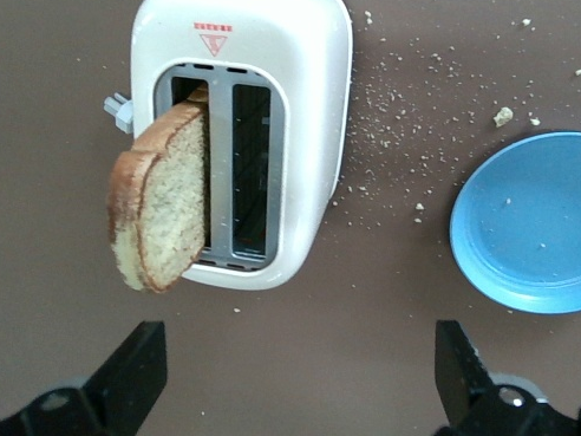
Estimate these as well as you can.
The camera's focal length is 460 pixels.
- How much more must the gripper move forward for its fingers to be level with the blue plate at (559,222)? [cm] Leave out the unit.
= 28.9
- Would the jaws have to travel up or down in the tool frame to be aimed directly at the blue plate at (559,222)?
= down
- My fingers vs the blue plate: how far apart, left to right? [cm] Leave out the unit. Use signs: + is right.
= +23.7
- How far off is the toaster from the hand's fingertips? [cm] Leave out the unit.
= 17.4
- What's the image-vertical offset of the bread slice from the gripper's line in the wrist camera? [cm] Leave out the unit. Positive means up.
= +2.9
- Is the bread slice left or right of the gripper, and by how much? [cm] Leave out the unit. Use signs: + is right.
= -9.0
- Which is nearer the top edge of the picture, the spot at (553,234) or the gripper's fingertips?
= the spot at (553,234)
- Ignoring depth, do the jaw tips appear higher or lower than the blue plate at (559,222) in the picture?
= lower
